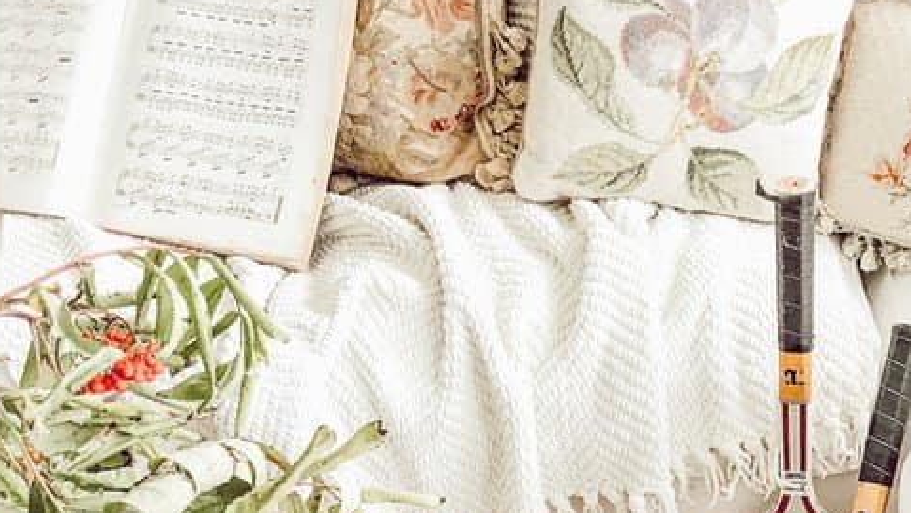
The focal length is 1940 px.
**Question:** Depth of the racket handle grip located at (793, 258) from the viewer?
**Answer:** Its depth is about 1.8 metres.

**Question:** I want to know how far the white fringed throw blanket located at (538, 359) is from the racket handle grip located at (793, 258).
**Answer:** I get 0.3 metres.

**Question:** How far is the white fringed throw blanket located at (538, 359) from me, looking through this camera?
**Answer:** It's about 2.0 metres away.

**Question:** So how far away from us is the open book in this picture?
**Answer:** Depth: 2.1 metres.

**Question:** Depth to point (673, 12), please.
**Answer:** Its depth is about 2.0 metres.

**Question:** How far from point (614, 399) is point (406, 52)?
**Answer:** About 0.5 metres apart.

